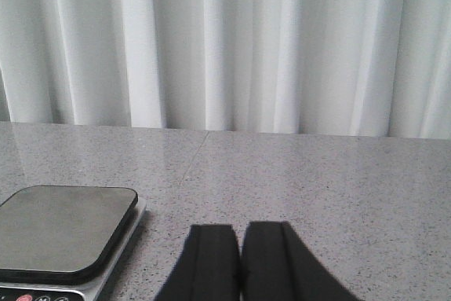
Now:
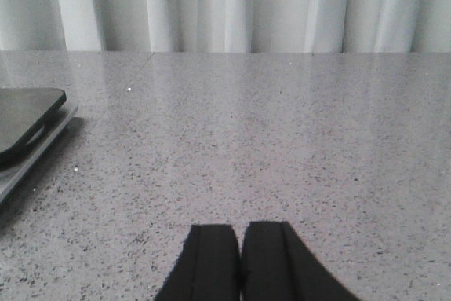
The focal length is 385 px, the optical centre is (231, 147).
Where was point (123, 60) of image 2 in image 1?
[181, 139]
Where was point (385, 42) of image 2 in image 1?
[432, 127]
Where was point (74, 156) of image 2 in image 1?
[143, 258]
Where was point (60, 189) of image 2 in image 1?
[132, 296]
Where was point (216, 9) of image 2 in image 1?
[267, 93]
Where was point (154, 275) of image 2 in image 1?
out of view
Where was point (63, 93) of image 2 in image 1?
[135, 194]
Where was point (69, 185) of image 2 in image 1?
[139, 293]
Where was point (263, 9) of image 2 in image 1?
[312, 94]
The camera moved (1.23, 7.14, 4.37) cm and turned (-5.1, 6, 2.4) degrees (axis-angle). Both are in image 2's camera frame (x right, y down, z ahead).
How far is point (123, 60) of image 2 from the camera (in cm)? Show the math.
In image 1: (181, 139)
Lens distortion: small
Corrected for the turn = (181, 139) rotated by (5.1, -6, -2.4) degrees = (138, 107)
Disparity in y = 107 - 60 = 47 px
Pixels from centre = 107 - 147 = -40 px
Depth = (focal length * move down - pixels from centre * move ahead) / disparity = (385 * 7.14 - (-40) * 4.37) / 47 = (2748.9 - (-174.8)) / 47 = 2923.7 / 47 = 62.2 cm
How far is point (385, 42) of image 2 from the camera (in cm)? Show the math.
In image 1: (432, 127)
Lens distortion: small
Corrected for the turn = (432, 127) rotated by (5.1, -6, -2.4) degrees = (383, 87)
Disparity in y = 87 - 42 = 45 px
Pixels from centre = 87 - 147 = -60 px
Depth = (focal length * move down - pixels from centre * move ahead) / disparity = (385 * 7.14 - (-60) * 4.37) / 45 = (2748.9 - (-262.2)) / 45 = 3011.1 / 45 = 66.9 cm
